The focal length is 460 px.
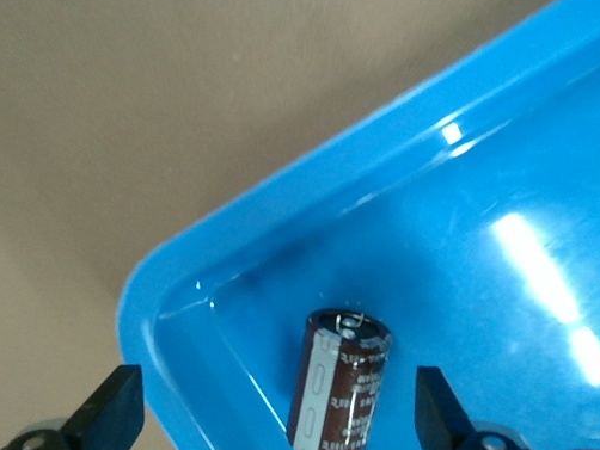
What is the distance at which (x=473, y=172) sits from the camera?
15.9 centimetres

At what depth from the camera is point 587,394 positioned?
0.545 ft

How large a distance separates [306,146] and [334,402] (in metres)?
0.088

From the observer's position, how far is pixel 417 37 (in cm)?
15.6

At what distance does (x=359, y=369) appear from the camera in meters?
0.148

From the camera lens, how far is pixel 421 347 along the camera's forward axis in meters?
0.173

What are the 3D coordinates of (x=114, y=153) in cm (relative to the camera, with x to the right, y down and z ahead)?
(-7.2, -2.8, 18.1)

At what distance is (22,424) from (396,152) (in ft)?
0.667

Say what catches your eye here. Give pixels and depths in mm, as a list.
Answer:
- brown capacitor [342, 387]: 148 mm

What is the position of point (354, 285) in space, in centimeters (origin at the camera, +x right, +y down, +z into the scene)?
(2.0, 2.3, 17.3)

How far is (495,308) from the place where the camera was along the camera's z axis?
166mm

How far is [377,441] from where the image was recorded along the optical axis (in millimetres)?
182

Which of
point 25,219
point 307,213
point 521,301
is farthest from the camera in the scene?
point 25,219

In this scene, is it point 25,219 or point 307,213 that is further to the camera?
point 25,219

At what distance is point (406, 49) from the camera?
0.157m

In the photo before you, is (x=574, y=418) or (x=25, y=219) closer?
(x=574, y=418)

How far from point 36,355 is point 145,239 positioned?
0.247 ft

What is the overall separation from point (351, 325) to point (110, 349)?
0.105 meters
